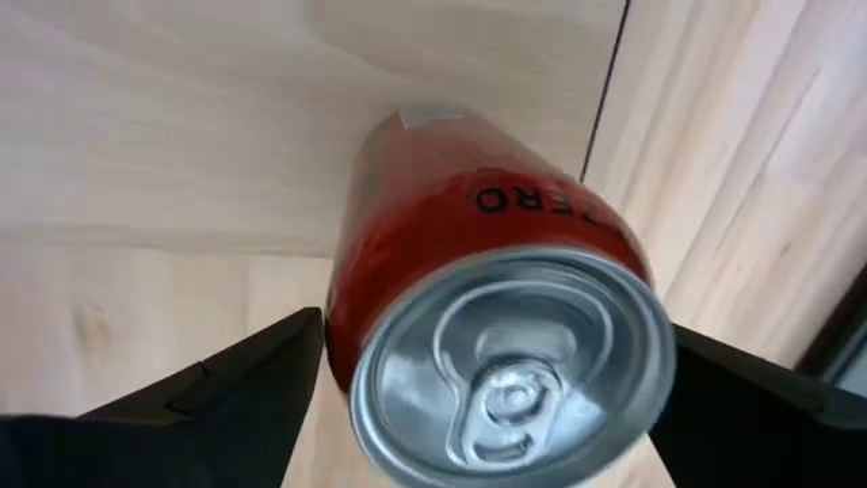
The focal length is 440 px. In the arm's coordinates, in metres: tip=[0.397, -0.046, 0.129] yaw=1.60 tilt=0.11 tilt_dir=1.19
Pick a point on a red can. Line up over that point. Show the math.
Red can: pixel (482, 239)
Where the gripper would land: (473, 320)
Offset right in the picture ≈ -0.005 m, ignoring height (the point only appears right of the landing spot because of the viewpoint)
Offset up in the picture ≈ 0.033 m
Picture right, in the arm's axes = (cos(yaw), sin(yaw)) = (cos(1.60), sin(1.60)) = (-0.029, 1.000)
Picture up, in the arm's axes = (-sin(yaw), cos(yaw)) = (-1.000, -0.029)
Move = offset right × picture right + offset up × picture up = -0.005 × (-0.029, 1.000) + 0.033 × (-1.000, -0.029) = (-0.033, -0.006) m
Target = tip + move = (0.397, -0.046) + (-0.033, -0.006) = (0.364, -0.052) m
Distance to move = √((-0.033)² + (-0.006)²) = 0.034 m
Lined up before moving (within 0.02 m)? 0.034 ≥ 0.02, so no
